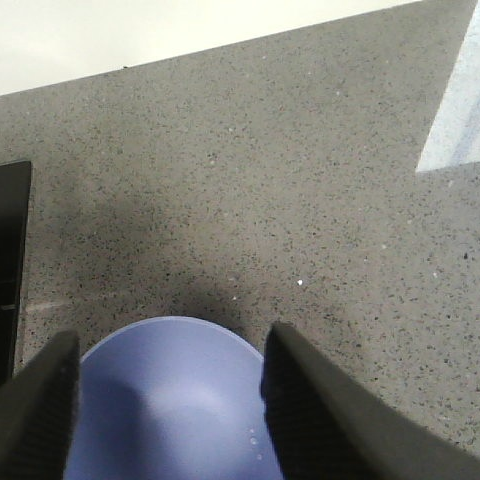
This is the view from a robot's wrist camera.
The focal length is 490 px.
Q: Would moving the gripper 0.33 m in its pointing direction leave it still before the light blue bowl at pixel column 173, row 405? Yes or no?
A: No.
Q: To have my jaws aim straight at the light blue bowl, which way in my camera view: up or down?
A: The answer is down.
